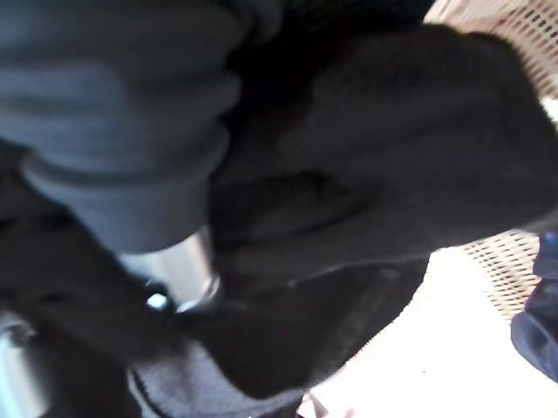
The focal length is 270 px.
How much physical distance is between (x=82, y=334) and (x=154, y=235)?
0.063 metres

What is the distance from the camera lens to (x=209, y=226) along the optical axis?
0.318 ft

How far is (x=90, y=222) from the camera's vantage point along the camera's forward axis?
0.229 ft

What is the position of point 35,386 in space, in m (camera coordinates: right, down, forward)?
(-0.100, 0.071, 0.116)

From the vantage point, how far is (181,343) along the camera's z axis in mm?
111

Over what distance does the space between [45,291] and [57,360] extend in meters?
0.048

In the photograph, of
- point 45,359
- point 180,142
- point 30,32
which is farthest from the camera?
point 45,359

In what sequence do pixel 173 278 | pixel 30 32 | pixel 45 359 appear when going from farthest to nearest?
pixel 45 359 → pixel 173 278 → pixel 30 32

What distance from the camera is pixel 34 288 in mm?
93

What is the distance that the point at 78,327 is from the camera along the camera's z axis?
103 mm

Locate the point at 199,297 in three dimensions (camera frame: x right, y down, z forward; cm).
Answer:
(-2.4, 2.6, 9.6)

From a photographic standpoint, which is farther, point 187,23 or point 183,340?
point 183,340

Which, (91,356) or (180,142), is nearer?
(180,142)

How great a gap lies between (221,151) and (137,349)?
0.087m

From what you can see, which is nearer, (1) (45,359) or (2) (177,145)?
(2) (177,145)

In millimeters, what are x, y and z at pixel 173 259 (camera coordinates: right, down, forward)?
(-28, 11, 82)

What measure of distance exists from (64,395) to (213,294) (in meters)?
0.089

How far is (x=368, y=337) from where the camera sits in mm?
98

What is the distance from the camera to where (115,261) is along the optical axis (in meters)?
0.101

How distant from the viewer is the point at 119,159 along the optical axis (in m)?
0.058

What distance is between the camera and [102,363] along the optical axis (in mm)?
128
